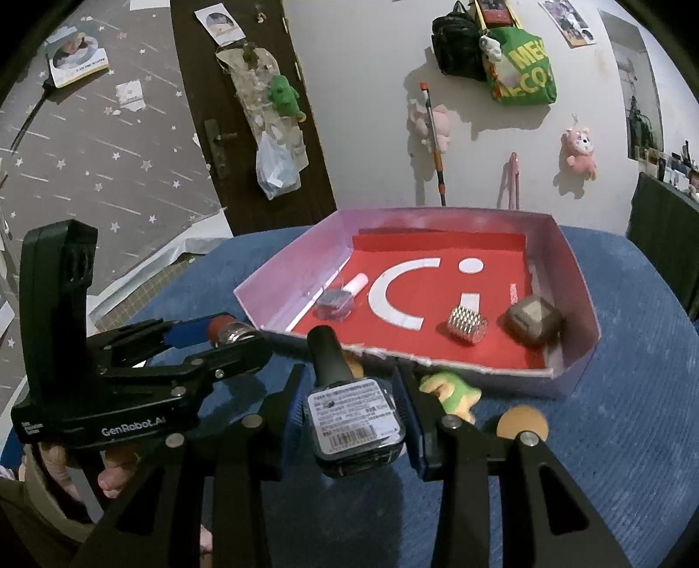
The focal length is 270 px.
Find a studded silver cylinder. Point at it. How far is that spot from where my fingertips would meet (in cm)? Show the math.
Where the fingertips would meet: at (352, 377), depth: about 12.9 cm
Studded silver cylinder: at (467, 324), depth: about 21.5 cm
Forward = object depth - fingertip depth = 21.5 - 12.9 = 8.6 cm
Right of the fingertips: about 9.9 cm
Down from the fingertips: about -1.9 cm
Total distance = sqrt(forward^2 + right^2 + down^2) = sqrt(8.6^2 + 9.9^2 + (-1.9)^2) = 13.3 cm
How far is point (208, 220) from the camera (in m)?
0.81
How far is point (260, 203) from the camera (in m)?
1.07
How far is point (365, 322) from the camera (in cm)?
28.1
